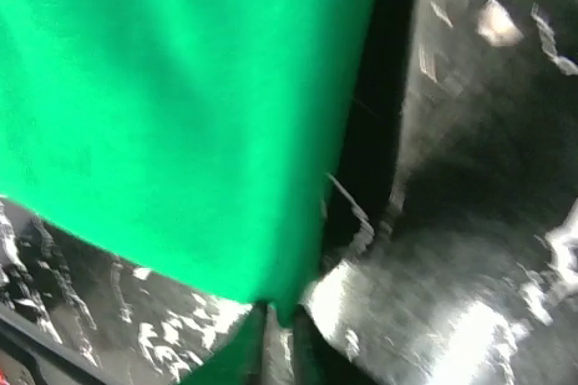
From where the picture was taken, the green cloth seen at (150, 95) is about 5 inches away.
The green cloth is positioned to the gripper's left.
